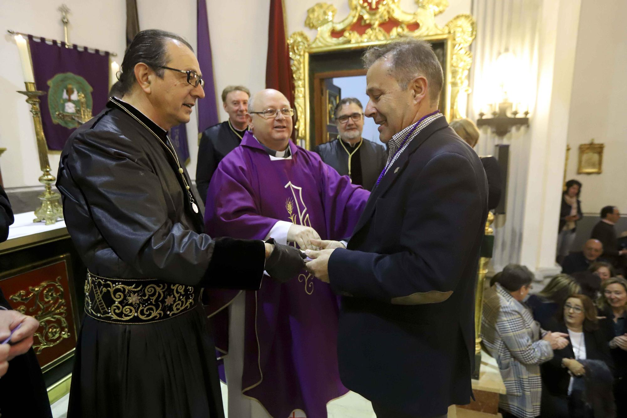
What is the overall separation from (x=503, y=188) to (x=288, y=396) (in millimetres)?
3303

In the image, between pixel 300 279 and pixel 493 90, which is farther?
pixel 493 90

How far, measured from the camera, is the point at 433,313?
4.09 feet

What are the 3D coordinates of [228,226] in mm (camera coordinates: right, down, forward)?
(-395, 81, 1764)

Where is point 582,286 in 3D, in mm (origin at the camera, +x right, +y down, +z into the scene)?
(2281, 660, 3238)

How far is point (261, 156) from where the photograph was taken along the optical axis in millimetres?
2023

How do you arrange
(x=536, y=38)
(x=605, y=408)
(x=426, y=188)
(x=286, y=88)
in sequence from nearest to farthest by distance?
(x=426, y=188) → (x=605, y=408) → (x=536, y=38) → (x=286, y=88)

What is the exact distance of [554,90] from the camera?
3.93 meters

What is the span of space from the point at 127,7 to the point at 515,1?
481 cm

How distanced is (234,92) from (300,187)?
1971 mm

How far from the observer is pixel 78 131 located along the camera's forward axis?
1215 mm

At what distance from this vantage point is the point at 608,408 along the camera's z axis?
8.34 ft

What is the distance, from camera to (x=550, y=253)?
421cm

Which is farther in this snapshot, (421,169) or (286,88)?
(286,88)

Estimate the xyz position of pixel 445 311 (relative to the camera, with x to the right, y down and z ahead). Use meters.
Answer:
(0.44, 0.34, 1.26)

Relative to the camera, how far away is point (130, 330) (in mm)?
1312

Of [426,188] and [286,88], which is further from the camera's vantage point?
[286,88]

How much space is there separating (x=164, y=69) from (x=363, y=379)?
1.26 m

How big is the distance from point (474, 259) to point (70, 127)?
518cm

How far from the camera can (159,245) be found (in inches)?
44.2

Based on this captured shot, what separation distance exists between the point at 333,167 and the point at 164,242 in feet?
8.88

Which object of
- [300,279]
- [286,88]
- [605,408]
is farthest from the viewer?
[286,88]

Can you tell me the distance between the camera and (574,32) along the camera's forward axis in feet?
12.7
